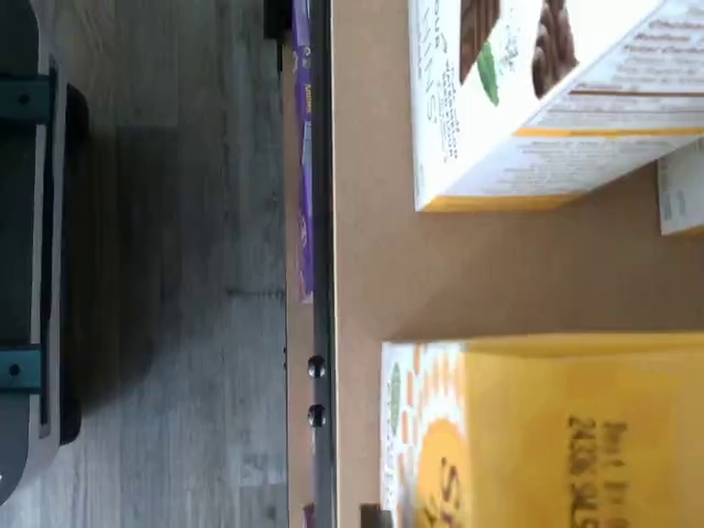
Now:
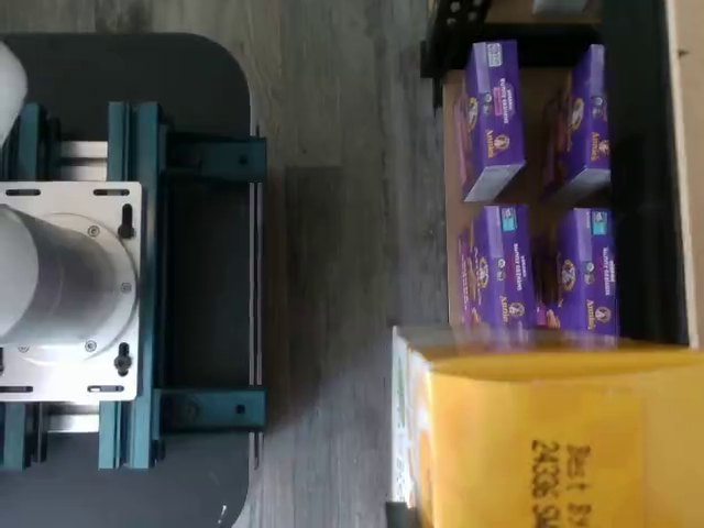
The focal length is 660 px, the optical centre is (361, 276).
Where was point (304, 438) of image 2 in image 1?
[133, 413]
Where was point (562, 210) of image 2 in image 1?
hidden
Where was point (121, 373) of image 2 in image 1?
out of view
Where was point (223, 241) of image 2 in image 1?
[4, 188]
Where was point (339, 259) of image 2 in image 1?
[175, 225]
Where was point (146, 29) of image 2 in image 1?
out of view
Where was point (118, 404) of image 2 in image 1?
out of view
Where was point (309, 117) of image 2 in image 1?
[144, 74]
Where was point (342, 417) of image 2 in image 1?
[176, 390]
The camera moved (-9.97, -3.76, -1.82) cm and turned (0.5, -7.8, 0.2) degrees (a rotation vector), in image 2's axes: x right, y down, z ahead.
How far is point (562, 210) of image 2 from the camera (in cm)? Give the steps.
Match in image 1: hidden, so can't triangulate
Depth ≈ 91.3 cm
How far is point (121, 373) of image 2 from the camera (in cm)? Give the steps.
Match in image 1: out of view, so can't triangulate
Depth ≈ 56.2 cm
